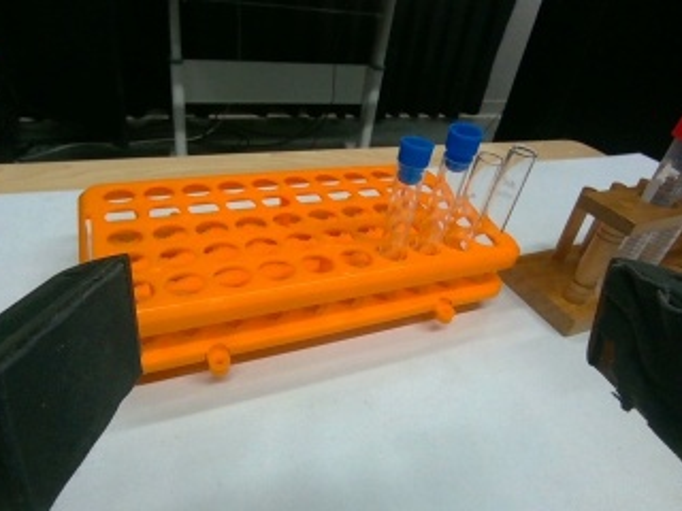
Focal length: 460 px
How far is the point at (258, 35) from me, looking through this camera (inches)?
74.1in
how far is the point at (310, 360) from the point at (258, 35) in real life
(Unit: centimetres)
192.1cm
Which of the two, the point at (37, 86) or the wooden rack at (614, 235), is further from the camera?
the point at (37, 86)
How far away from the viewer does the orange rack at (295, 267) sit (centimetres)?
23.8cm
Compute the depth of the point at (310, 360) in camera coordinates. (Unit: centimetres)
25.1cm
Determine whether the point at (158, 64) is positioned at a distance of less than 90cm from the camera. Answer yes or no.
no
